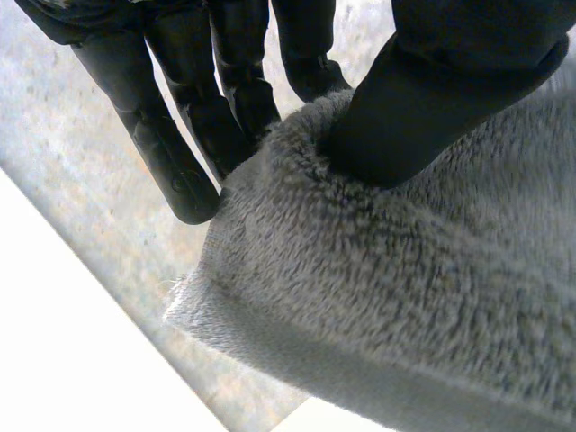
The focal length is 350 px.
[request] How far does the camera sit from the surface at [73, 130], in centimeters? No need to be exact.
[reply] 71 cm
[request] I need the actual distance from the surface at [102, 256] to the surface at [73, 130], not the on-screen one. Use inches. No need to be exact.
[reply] 10 in
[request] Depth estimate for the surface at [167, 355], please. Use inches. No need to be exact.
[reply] 29 in
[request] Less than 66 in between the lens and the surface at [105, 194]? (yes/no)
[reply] Yes
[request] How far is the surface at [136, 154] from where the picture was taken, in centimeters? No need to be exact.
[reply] 71 cm
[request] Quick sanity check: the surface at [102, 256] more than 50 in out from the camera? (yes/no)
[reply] No
